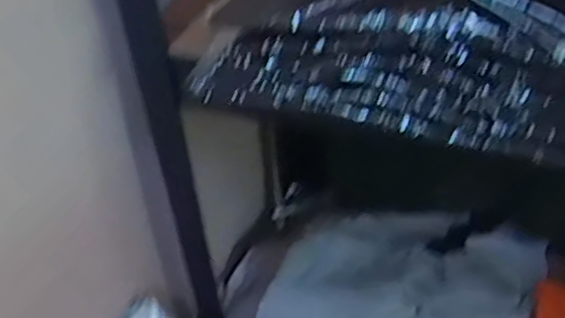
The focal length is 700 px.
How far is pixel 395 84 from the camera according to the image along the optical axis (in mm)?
425

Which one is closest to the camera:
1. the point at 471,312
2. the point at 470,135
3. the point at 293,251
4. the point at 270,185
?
the point at 470,135

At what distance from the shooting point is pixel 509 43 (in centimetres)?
38.3

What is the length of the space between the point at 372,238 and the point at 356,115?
55.7 centimetres

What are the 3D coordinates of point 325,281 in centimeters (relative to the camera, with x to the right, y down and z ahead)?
(5.4, 15.5, 88.7)

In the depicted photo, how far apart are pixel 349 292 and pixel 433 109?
0.483 metres

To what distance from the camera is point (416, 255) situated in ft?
3.119

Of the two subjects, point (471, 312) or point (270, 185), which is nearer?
point (471, 312)

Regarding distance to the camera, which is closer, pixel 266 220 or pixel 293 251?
pixel 293 251

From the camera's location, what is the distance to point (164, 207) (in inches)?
26.35

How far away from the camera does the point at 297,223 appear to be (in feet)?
3.442

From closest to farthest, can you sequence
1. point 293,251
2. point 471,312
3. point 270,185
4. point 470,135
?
point 470,135 → point 471,312 → point 293,251 → point 270,185

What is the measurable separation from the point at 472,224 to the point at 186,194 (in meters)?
0.498

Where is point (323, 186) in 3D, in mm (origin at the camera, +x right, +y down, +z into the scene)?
(59, 40, 1004)

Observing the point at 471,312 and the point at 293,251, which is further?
the point at 293,251

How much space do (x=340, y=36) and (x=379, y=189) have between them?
594mm

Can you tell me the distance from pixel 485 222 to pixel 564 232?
0.100 metres

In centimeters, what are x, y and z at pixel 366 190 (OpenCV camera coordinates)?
(11.8, 4.4, 99.2)

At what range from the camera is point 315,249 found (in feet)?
3.067

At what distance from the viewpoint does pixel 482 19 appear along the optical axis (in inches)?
15.20

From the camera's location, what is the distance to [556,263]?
966mm

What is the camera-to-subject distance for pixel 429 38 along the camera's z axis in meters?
0.397

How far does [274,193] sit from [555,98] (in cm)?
67.4
